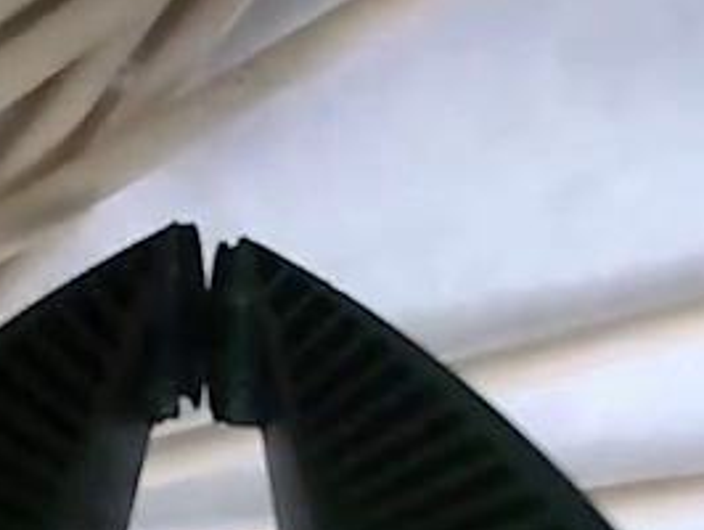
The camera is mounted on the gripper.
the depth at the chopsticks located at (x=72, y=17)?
5 inches

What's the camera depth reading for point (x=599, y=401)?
6 inches

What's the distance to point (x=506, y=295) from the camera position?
6 inches

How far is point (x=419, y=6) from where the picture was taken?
6 inches

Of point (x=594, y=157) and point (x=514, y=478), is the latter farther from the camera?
no

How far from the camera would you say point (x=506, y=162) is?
6 inches

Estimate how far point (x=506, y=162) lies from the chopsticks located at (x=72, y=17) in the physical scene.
2 inches

